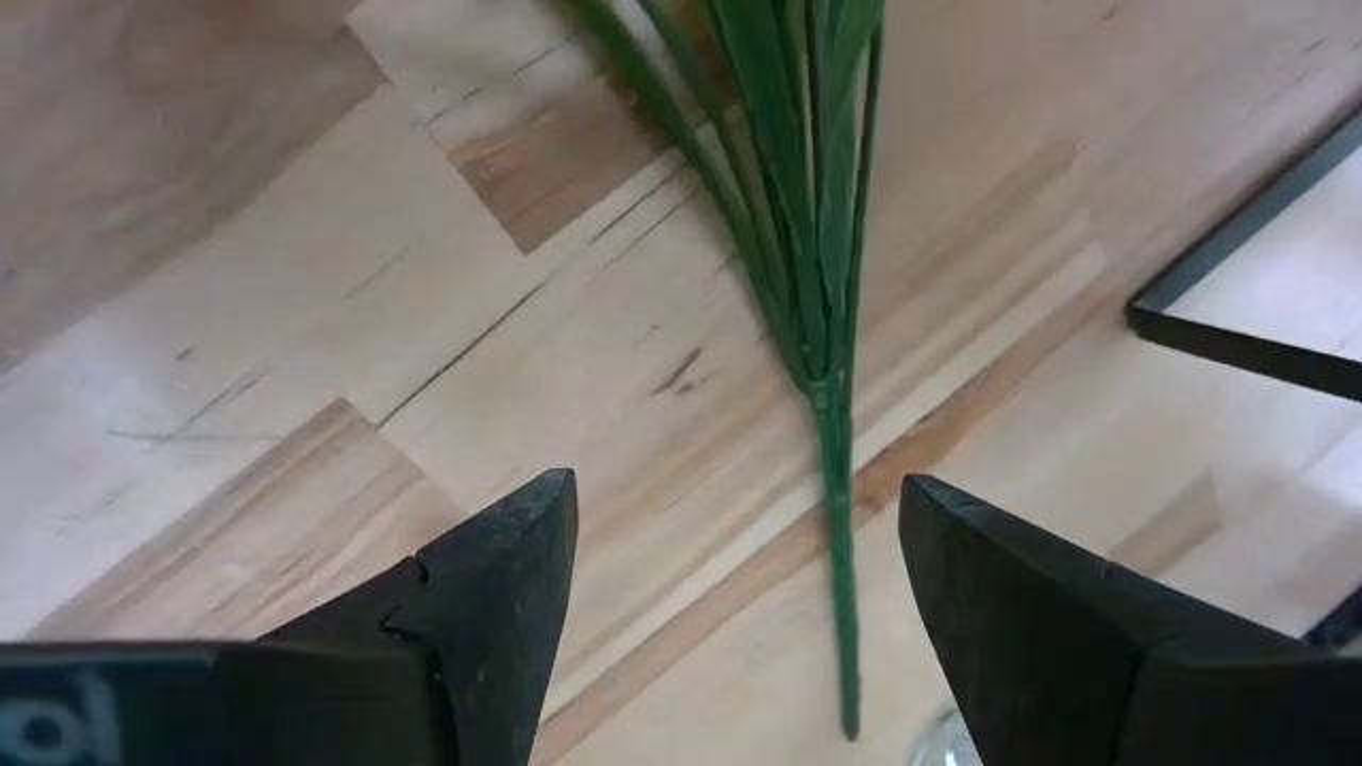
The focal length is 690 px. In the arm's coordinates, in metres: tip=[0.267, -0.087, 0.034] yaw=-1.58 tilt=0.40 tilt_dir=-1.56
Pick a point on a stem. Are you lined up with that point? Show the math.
Stem: pixel (831, 405)
Spot straight below the gripper: (660, 421)
Offset right in the picture ≈ 0.039 m
Offset up in the picture ≈ -0.001 m
Picture right, in the arm's axes = (cos(yaw), sin(yaw)) = (cos(-1.58), sin(-1.58)) = (-0.009, -1.000)
Picture up, in the arm's axes = (-sin(yaw), cos(yaw)) = (1.000, -0.009)
Move = offset right × picture right + offset up × picture up = 0.039 × (-0.009, -1.000) + (-0.001) × (1.000, -0.009) = (-0.001, -0.039) m
Goal = tip + move = (0.267, -0.087) + (-0.001, -0.039) = (0.266, -0.126) m
Length of the move = √((-0.001)² + (-0.039)²) = 0.039 m
Lined up (within 0.02 m)? 0.039 ≥ 0.02, so no
